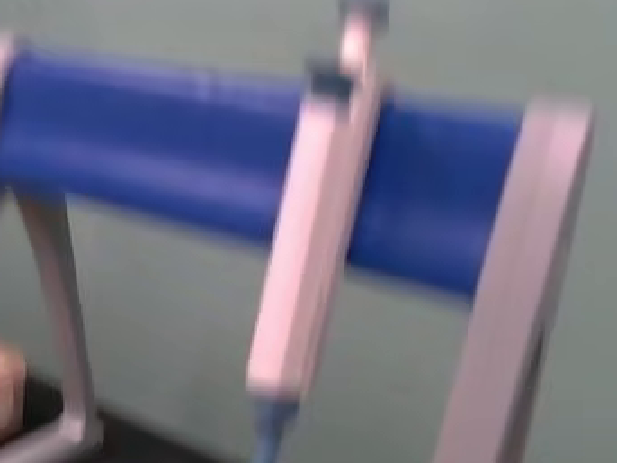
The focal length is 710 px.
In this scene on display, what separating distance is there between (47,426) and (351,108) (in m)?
0.376

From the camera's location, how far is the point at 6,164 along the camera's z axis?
35.5cm

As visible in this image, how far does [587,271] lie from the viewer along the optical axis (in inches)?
24.20

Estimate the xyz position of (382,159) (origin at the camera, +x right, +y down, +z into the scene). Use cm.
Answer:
(2.7, -2.7, 27.3)

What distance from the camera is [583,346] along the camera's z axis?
0.625 meters

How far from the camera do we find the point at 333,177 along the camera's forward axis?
0.826 ft

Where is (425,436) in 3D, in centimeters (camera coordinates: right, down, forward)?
(11.6, 20.7, 71.1)

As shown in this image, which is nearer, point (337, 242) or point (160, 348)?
point (337, 242)

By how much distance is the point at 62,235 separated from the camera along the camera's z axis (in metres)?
0.419

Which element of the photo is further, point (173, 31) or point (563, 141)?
point (173, 31)

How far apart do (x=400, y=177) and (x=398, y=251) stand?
0.090 ft

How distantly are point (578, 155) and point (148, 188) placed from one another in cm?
17.7

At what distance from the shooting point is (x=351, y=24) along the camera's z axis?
10.32 inches

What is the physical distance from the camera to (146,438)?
1.662ft

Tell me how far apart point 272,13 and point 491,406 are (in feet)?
1.837

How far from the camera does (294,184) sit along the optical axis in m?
0.252

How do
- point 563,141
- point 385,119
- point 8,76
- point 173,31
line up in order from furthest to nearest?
point 173,31
point 8,76
point 385,119
point 563,141

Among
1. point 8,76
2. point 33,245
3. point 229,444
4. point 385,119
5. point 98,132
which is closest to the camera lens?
point 385,119

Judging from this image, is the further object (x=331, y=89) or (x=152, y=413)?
(x=152, y=413)

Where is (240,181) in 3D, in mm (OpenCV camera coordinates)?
(-29, -21, 299)

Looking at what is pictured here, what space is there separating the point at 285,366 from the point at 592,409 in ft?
1.543

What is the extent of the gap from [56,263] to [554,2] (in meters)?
0.436

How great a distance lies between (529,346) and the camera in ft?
0.805
